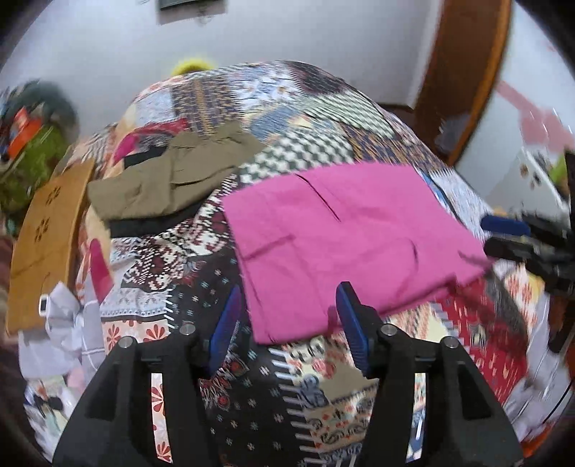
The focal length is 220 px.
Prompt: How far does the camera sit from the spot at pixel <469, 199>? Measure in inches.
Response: 13.7 in

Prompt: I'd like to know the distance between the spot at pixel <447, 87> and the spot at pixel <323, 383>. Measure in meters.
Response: 2.417 m

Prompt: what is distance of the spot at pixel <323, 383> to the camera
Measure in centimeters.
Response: 12.7 cm

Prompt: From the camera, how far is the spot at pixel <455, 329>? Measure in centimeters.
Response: 13.5 cm

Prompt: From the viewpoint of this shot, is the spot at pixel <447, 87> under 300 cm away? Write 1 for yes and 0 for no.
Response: 1

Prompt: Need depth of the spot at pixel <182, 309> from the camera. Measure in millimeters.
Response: 210 mm

